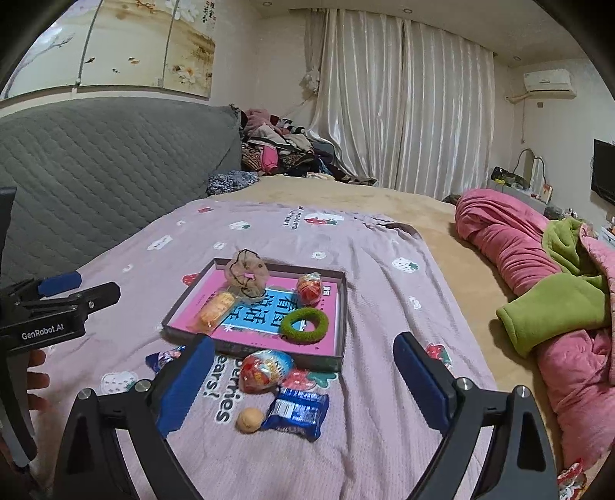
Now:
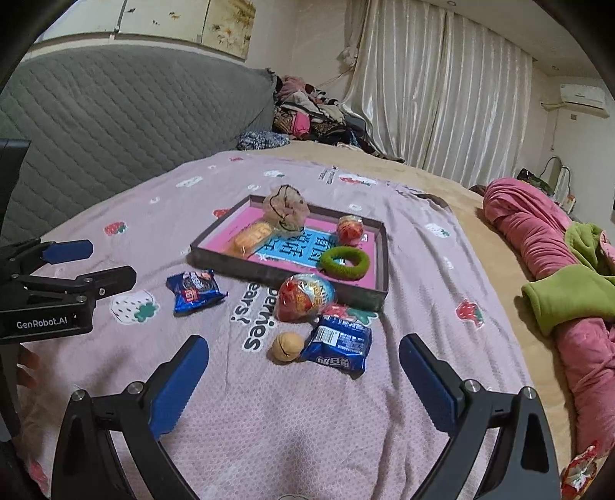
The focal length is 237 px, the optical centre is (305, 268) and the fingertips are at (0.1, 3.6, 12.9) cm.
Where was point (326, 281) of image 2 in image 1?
[282, 354]
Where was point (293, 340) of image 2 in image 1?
[253, 415]
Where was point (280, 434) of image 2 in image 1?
[249, 491]
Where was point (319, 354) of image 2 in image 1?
[277, 425]
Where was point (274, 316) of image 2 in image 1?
[239, 389]
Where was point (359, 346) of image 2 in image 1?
[312, 415]
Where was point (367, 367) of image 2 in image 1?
[323, 432]
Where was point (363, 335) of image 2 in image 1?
[318, 404]
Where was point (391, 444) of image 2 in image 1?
[345, 496]
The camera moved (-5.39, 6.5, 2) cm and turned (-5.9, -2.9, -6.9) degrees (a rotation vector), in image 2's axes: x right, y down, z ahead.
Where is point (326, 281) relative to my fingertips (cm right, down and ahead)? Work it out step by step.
Same point in image 1: (282, 354)
Lens distortion: too large to triangulate
Depth ≈ 29.7 cm
Right of the camera = (x − centre x) × depth / focal length = (326 − 305) × 29.7 / 237 = 2.6 cm
Down from the camera = (y − centre y) × depth / focal length = (281 − 268) × 29.7 / 237 = 1.6 cm
From the fingertips = (right, down, depth) − fingertips = (2.6, 1.6, 29.7) − (0.1, 3.6, 12.9) = (2.5, -2.0, 16.8) cm
Between the fingers? no
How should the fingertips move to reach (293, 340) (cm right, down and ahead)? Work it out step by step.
Same point in image 1: (253, 415)
Lens distortion: too large to triangulate
Depth ≈ 22.6 cm
Right of the camera = (x − centre x) × depth / focal length = (293 − 305) × 22.6 / 237 = -1.1 cm
Down from the camera = (y − centre y) × depth / focal length = (340 − 268) × 22.6 / 237 = 6.9 cm
From the fingertips = (right, down, depth) − fingertips = (-1.1, 6.9, 22.6) − (0.1, 3.6, 12.9) = (-1.2, 3.3, 9.7) cm
Between the fingers? no
